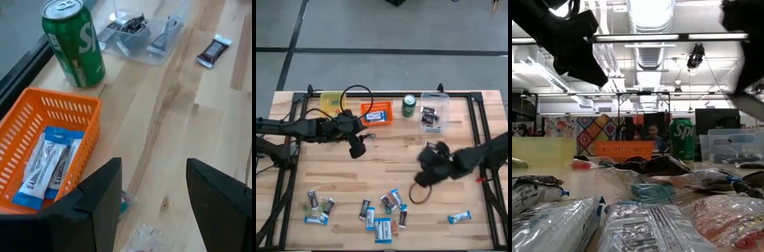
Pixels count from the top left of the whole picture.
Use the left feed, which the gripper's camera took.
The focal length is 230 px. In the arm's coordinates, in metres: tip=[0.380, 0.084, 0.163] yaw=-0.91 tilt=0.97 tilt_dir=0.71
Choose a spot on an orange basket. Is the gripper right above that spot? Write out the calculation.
Orange basket: pixel (13, 157)
Spot straight below the gripper: (157, 234)
Gap right in the picture ≈ -0.179 m
Gap up in the picture ≈ 0.090 m
Picture right, in the arm's axes = (cos(yaw), sin(yaw)) = (cos(-0.91), sin(-0.91)) = (0.614, -0.790)
Picture up, in the arm's axes = (-sin(yaw), cos(yaw)) = (0.790, 0.614)
Move = gap right × picture right + gap up × picture up = -0.179 × (0.614, -0.790) + 0.090 × (0.790, 0.614) = (-0.039, 0.197) m
New position = tip + move = (0.380, 0.084) + (-0.039, 0.197) = (0.341, 0.281) m
Distance to move = √((-0.039)² + 0.197²) = 0.201 m
Lined up (within 0.02 m)? 0.201 ≥ 0.02, so no
